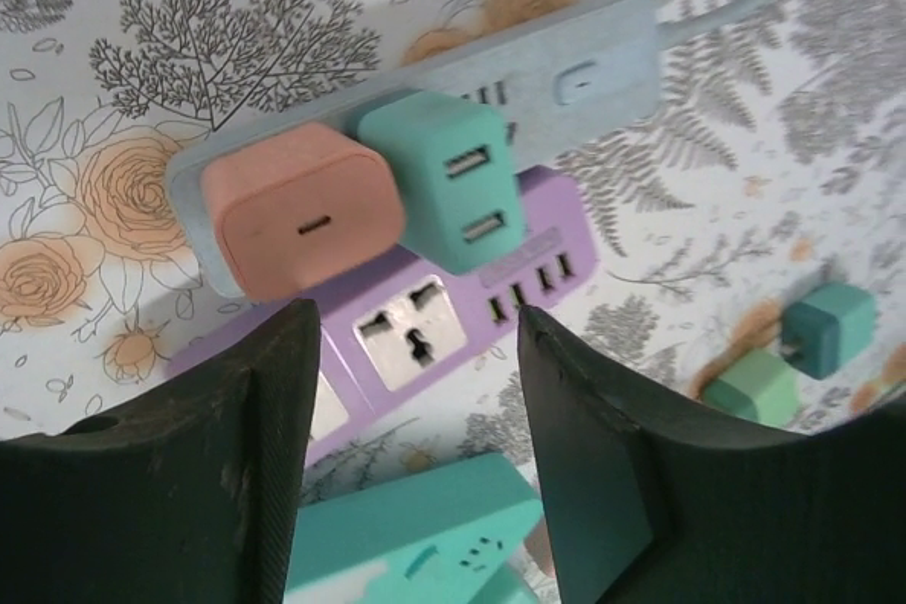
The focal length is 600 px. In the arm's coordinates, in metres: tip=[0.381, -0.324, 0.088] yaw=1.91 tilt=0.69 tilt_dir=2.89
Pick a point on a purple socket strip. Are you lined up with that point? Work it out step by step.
Purple socket strip: pixel (555, 260)
Going straight down, the gripper lands at: (331, 232)
Gap right in the image ≈ 0.076 m
Gap up in the image ≈ -0.012 m
Image right, in the arm's axes = (cos(yaw), sin(yaw)) = (cos(1.91), sin(1.91)) = (-0.333, 0.943)
Image up, in the arm's axes = (-sin(yaw), cos(yaw)) = (-0.943, -0.333)
Move = gap right × image right + gap up × image up = 0.076 × (-0.333, 0.943) + (-0.012) × (-0.943, -0.333) = (-0.014, 0.076) m
New position = tip + move = (0.381, -0.324) + (-0.014, 0.076) = (0.367, -0.248) m
Length of the move = √((-0.014)² + 0.076²) = 0.077 m
Lined up (within 0.02 m)? 0.077 ≥ 0.02, so no
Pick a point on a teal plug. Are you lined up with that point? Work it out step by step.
Teal plug: pixel (443, 145)
Going straight down, the gripper lands at: (331, 232)
Gap right in the image ≈ 0.007 m
Gap up in the image ≈ 0.041 m
Image right, in the arm's axes = (cos(yaw), sin(yaw)) = (cos(1.91), sin(1.91)) = (-0.333, 0.943)
Image up, in the arm's axes = (-sin(yaw), cos(yaw)) = (-0.943, -0.333)
Move = gap right × image right + gap up × image up = 0.007 × (-0.333, 0.943) + 0.041 × (-0.943, -0.333) = (-0.041, -0.007) m
New position = tip + move = (0.381, -0.324) + (-0.041, -0.007) = (0.340, -0.331) m
Length of the move = √((-0.041)² + (-0.007)²) = 0.042 m
Lined up (within 0.02 m)? 0.042 ≥ 0.02, so no
